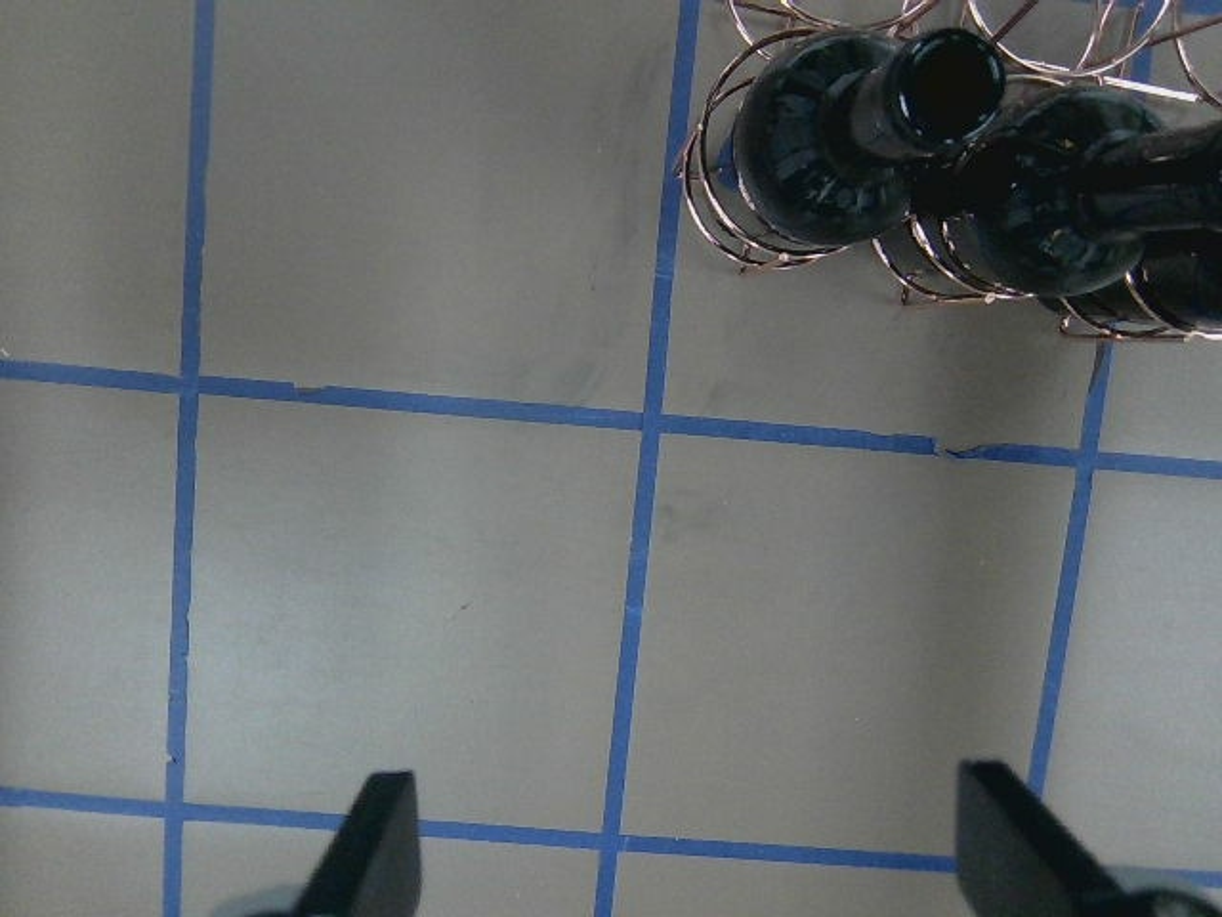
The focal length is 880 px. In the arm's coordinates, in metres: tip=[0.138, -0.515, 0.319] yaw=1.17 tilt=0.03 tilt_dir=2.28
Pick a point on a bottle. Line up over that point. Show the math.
Bottle: pixel (1062, 190)
Spot straight below the gripper: (631, 528)
Offset right in the image ≈ 0.138 m
Offset up in the image ≈ 0.136 m
Image right, in the arm's axes = (cos(yaw), sin(yaw)) = (cos(1.17), sin(1.17)) = (0.390, 0.921)
Image up, in the arm's axes = (-sin(yaw), cos(yaw)) = (-0.921, 0.390)
Move = offset right * image right + offset up * image up = 0.138 * (0.390, 0.921) + 0.136 * (-0.921, 0.390) = (-0.071, 0.180) m
Goal = tip + move = (0.138, -0.515) + (-0.071, 0.180) = (0.067, -0.335) m
Distance to move = sqrt((-0.071)^2 + 0.180^2) = 0.193 m
Lined up to begin with (within 0.02 m)? 0.193 >= 0.02, so no
